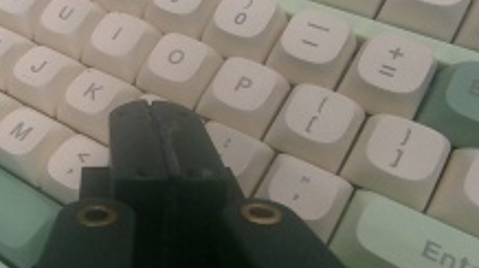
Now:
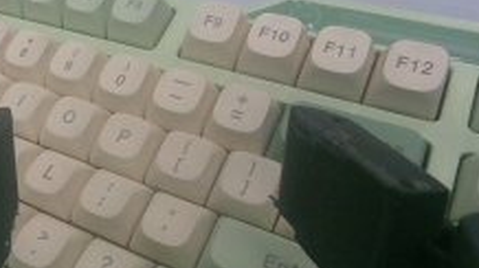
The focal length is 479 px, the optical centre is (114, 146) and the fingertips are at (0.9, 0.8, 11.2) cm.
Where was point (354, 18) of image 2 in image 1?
out of view
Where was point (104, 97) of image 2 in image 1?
[216, 37]
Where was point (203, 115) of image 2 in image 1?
[340, 68]
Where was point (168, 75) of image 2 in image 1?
[301, 18]
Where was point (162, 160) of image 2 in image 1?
[291, 117]
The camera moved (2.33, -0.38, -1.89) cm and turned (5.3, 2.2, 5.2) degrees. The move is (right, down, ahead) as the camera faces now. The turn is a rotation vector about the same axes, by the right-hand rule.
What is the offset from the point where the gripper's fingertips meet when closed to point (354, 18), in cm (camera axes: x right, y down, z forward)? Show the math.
In image 1: out of view, so can't triangulate
Estimated depth: about 14.7 cm
Right of the camera = (x - centre x) * depth / focal length = (354 - 114) * 14.7 / 479 = 7.4 cm
Down from the camera = (y - centre y) * depth / focal length = (18 - 146) * 14.7 / 479 = -3.9 cm
Offset = (right, down, depth) - fingertips = (7.4, -3.9, 14.7) - (0.9, 0.8, 11.2) = (6.5, -4.7, 3.5) cm
Between the fingers? no
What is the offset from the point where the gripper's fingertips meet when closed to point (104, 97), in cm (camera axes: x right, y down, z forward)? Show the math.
In image 1: (216, 37)
Lens distortion: small
With the camera's turn undone = (216, 37) rotated by (-5.3, -2.2, -5.2) degrees = (187, 76)
Disparity in x = 187 - 104 = 83 px
Pixels from centre = 187 - 114 = 73 px
Depth = (focal length * move right - pixels from centre * move ahead) / disparity = (479 * 2.33 - 73 * (-1.89)) / 83 = (1116.07 - (-137.97)) / 83 = 1254.04 / 83 = 15.1 cm
Right of the camera = (x - centre x) * depth / focal length = (104 - 114) * 15.1 / 479 = -0.3 cm
Down from the camera = (y - centre y) * depth / focal length = (97 - 146) * 15.1 / 479 = -1.5 cm
Offset = (right, down, depth) - fingertips = (-0.3, -1.5, 15.1) - (0.9, 0.8, 11.2) = (-1.2, -2.3, 3.9) cm
Between the fingers? no
